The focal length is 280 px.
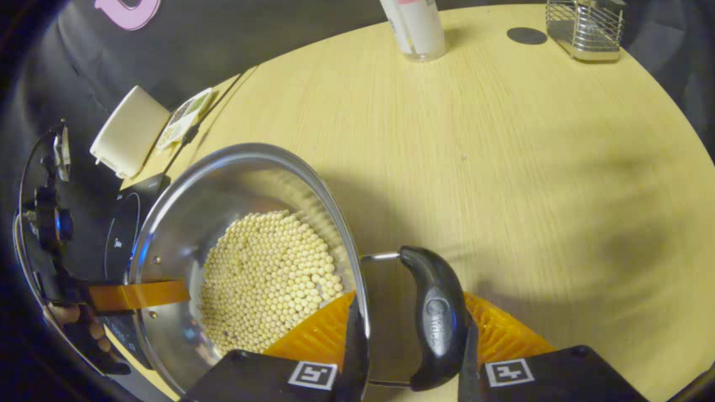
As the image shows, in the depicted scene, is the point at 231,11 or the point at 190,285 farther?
the point at 231,11

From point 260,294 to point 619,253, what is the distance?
0.298 m

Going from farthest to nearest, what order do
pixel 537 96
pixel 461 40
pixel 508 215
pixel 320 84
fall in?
1. pixel 320 84
2. pixel 461 40
3. pixel 537 96
4. pixel 508 215

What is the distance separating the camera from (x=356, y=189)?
0.245 metres

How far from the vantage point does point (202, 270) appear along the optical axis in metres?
0.267

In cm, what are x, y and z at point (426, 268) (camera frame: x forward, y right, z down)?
(11.1, 2.9, 3.4)

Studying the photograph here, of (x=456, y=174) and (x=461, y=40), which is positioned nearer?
(x=456, y=174)

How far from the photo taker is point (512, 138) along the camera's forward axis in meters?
0.199

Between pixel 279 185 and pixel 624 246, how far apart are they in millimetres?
277

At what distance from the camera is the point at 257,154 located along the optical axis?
0.194 metres

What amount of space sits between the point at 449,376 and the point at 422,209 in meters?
0.147

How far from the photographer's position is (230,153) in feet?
0.680

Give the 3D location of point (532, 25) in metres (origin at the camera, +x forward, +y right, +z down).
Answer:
(0.250, 0.241, -0.291)

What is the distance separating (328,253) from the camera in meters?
0.218

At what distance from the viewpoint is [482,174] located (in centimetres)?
19.9

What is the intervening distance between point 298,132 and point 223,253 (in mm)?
183

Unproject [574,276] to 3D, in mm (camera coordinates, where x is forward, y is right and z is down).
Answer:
(134, 144, 63)

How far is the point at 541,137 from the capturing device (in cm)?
18.7

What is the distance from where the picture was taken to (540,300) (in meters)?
0.140

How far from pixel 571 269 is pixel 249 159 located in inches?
10.02

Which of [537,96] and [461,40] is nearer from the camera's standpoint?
[537,96]

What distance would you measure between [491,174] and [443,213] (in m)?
0.053

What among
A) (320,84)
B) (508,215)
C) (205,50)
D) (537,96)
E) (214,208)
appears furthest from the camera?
(205,50)
